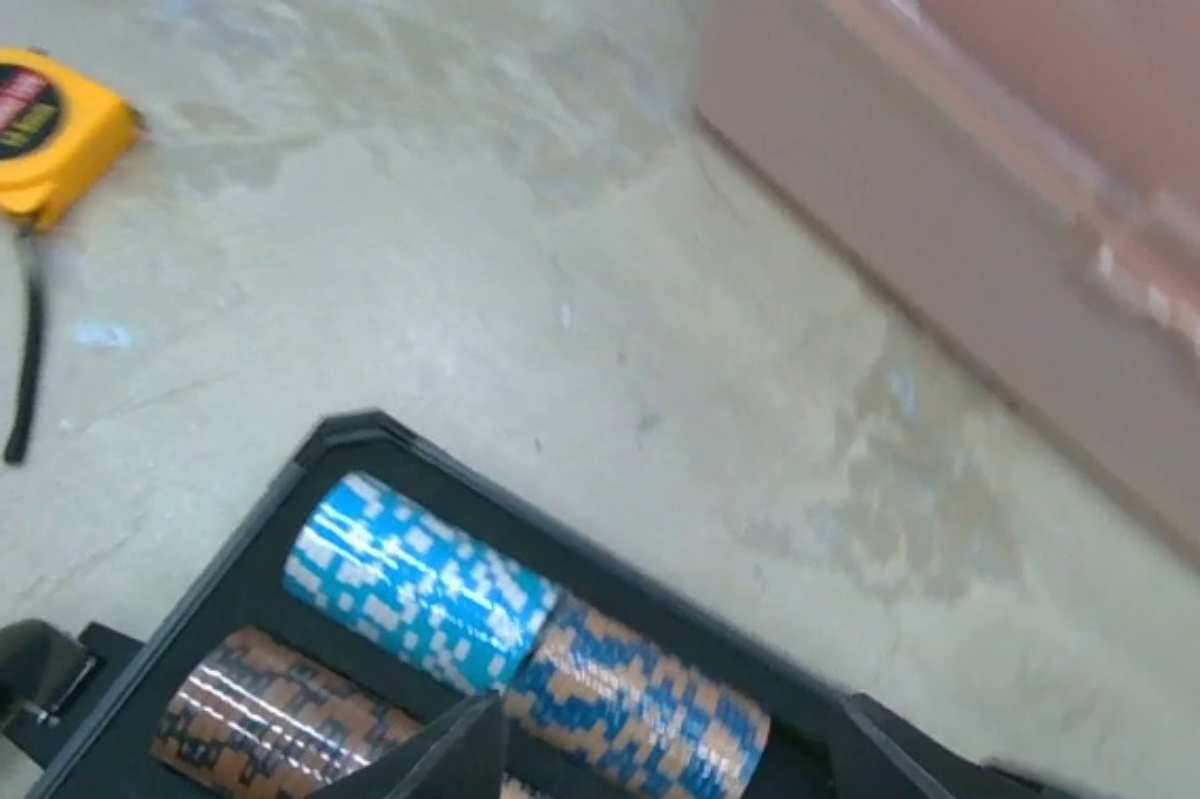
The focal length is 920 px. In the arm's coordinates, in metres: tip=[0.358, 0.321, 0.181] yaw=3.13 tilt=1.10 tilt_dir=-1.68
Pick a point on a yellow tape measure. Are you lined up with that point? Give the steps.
Yellow tape measure: at (17, 123)
Going straight down, the gripper lands at: (595, 754)
Offset right in the picture: about -0.198 m
Offset up in the picture: about 0.208 m
Picture right, in the arm's axes = (cos(yaw), sin(yaw)) = (cos(3.13), sin(3.13)) = (-1.000, 0.012)
Picture up, in the arm's axes = (-sin(yaw), cos(yaw)) = (-0.012, -1.000)
Move = offset right * picture right + offset up * picture up = -0.198 * (-1.000, 0.012) + 0.208 * (-0.012, -1.000) = (0.196, -0.210) m
Goal = tip + move = (0.358, 0.321) + (0.196, -0.210) = (0.554, 0.111) m
Distance to move = sqrt(0.196^2 + (-0.210)^2) = 0.287 m
Lined up (within 0.02 m)? 0.287 >= 0.02, so no
